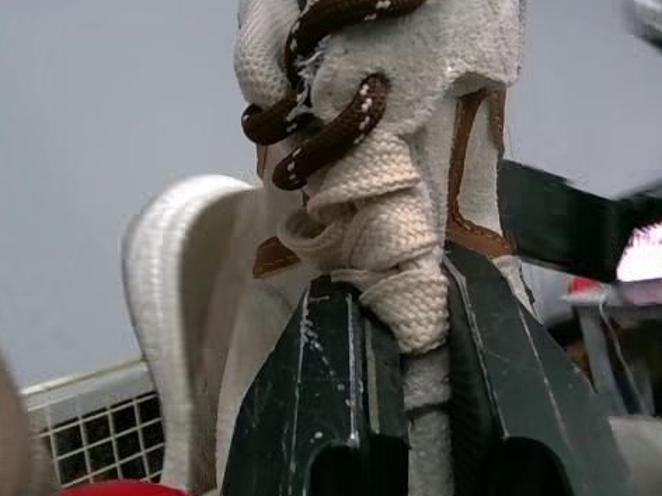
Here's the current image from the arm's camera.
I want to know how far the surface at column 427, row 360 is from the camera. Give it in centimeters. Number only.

7.2

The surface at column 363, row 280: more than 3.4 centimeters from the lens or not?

Yes

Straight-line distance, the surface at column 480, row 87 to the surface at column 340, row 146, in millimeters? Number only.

24

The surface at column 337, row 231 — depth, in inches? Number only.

3.1

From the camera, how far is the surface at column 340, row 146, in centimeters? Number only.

7.5

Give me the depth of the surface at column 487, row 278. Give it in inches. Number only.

3.0

